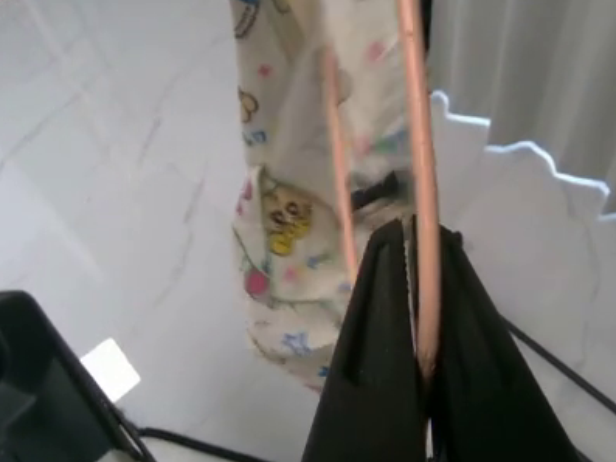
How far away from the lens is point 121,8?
2474 millimetres

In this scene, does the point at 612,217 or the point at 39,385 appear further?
the point at 612,217

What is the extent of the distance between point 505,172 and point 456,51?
0.406 metres

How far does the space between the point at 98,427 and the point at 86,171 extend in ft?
5.084

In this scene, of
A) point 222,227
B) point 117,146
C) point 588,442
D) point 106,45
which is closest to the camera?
point 588,442

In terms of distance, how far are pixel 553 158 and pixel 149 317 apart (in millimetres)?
1274

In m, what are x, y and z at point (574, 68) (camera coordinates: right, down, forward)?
(0.705, -0.431, 1.261)

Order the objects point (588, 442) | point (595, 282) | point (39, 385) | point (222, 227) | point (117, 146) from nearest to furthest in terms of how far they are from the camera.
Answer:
point (39, 385)
point (588, 442)
point (595, 282)
point (222, 227)
point (117, 146)

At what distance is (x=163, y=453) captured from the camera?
1146 mm

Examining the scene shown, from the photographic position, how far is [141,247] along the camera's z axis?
154.7cm

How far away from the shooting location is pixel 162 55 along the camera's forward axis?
2.187 meters

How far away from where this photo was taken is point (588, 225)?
135.4 centimetres

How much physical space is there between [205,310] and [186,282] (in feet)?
0.374

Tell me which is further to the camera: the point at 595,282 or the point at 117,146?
the point at 117,146

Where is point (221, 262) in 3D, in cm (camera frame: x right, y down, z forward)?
(-24.4, 9.2, 146.8)

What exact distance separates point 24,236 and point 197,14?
1268 mm

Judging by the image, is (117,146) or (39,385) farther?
(117,146)

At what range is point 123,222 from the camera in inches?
63.87

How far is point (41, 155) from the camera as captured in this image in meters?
1.878

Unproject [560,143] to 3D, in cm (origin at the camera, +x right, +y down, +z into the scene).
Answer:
(75.4, -26.3, 142.4)

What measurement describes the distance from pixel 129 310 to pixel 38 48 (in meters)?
1.554

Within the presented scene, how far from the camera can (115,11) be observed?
8.073 feet

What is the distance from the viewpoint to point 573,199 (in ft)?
4.648
